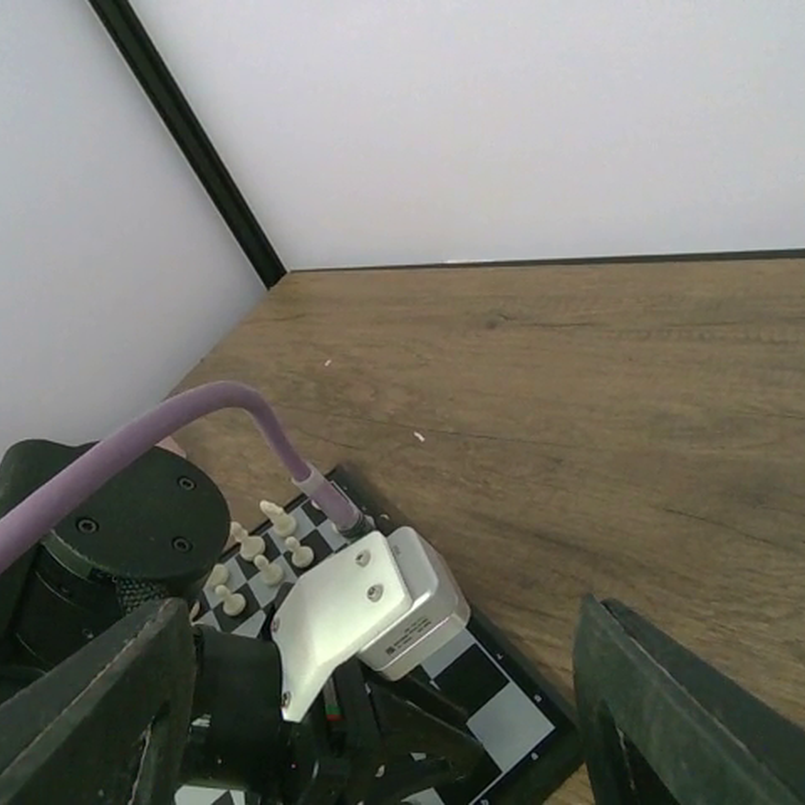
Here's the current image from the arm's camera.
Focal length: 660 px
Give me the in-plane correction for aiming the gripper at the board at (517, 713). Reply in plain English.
Go 2.8 inches to the right and 8.3 inches down.
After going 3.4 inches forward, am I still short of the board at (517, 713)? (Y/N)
Y.
